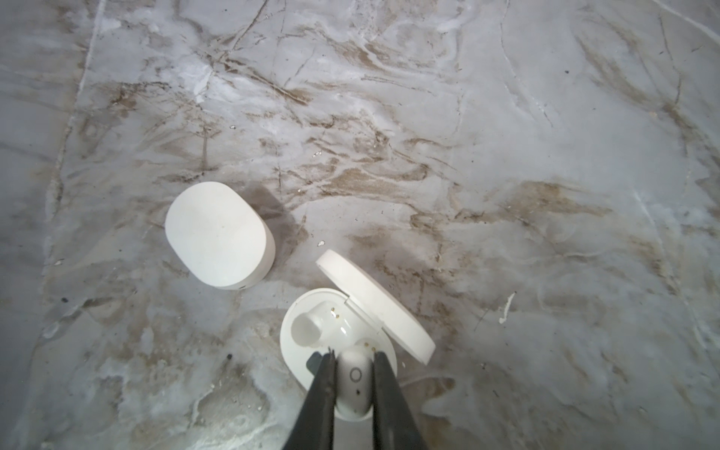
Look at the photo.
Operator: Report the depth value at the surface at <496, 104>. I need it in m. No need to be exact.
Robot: 0.19 metres or so.
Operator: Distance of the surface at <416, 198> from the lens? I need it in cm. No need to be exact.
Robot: That's 16 centimetres.
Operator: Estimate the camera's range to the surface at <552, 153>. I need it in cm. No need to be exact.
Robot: 17 centimetres or so.
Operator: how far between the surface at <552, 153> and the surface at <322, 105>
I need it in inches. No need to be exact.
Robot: Somewhere around 6 inches.
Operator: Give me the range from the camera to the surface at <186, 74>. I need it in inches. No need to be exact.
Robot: 8 inches, roughly.
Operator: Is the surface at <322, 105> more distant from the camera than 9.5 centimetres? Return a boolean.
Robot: True
